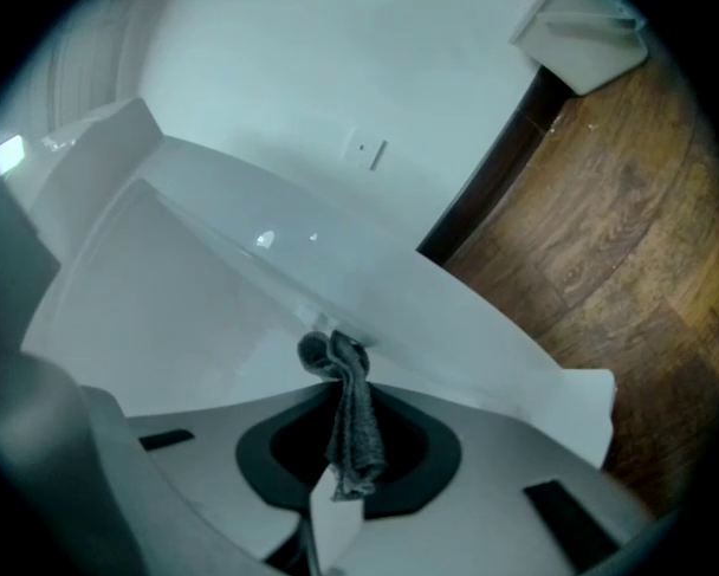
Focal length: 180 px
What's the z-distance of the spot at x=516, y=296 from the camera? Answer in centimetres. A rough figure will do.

22 cm.

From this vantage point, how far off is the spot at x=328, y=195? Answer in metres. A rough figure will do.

0.53 m.

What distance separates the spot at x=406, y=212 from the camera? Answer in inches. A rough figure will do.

19 in.

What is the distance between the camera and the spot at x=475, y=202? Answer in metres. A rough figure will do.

0.40 m.

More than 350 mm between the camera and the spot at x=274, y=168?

Yes.

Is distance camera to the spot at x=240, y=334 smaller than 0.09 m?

No.

